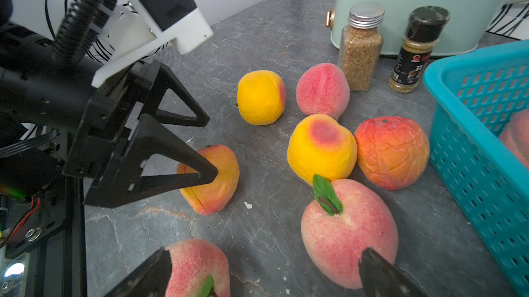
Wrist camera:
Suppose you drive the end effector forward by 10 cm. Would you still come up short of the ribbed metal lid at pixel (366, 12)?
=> yes
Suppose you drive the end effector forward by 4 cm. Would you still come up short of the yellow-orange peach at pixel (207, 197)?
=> yes
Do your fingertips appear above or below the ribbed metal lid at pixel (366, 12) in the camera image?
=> below
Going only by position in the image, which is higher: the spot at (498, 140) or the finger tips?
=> the spot at (498, 140)
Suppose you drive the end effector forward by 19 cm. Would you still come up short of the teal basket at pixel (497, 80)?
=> no
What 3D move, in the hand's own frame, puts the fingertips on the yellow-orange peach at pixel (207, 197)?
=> 63 mm left, 70 mm down, 92 mm forward
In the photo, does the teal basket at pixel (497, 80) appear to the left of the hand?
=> no
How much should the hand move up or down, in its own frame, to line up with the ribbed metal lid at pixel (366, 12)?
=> 96 mm up
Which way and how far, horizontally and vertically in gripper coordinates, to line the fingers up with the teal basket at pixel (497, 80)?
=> 234 mm right, 36 mm up
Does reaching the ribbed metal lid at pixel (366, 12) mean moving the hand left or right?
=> right
